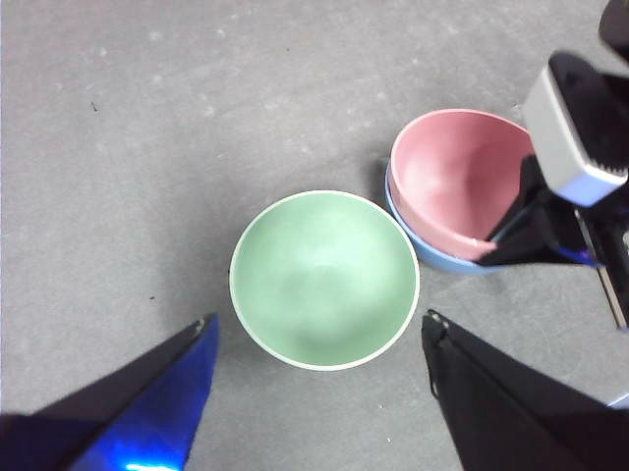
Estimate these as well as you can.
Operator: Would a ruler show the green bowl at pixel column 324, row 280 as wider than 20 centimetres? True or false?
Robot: False.
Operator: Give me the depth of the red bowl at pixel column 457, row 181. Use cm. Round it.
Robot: That's 44 centimetres.
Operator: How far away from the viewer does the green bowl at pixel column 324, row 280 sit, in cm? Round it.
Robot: Looks like 42 centimetres.
